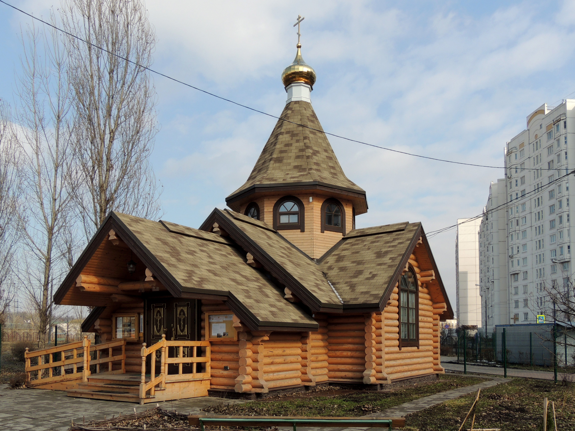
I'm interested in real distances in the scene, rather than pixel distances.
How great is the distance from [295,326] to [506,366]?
14342mm

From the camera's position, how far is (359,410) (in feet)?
32.9

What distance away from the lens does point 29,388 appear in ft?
45.5

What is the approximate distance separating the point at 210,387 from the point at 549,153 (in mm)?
58188

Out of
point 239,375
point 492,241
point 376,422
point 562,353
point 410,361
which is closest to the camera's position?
point 376,422

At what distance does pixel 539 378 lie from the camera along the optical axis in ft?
61.4

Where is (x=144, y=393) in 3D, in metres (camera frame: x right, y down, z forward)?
(-2.89, 3.59, 10.66)

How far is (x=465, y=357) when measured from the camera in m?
21.1

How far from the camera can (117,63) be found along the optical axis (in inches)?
733

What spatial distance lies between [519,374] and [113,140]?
17505 millimetres

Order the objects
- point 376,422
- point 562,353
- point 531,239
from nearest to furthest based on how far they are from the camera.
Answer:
point 376,422 → point 562,353 → point 531,239

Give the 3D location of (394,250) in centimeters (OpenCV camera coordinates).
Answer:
(313, 101, 1542)

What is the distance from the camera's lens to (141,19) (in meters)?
19.0

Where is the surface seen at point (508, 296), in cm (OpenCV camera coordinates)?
(3050, 1112, 7294)

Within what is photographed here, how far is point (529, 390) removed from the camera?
561 inches

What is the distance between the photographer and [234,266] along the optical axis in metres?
13.5

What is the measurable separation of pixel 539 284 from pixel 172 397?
59732 mm

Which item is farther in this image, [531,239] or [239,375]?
[531,239]

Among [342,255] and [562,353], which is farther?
[562,353]

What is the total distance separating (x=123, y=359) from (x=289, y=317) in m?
5.09

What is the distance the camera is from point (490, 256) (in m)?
77.9

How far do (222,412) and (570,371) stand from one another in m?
14.9

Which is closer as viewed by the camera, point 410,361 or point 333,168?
point 410,361
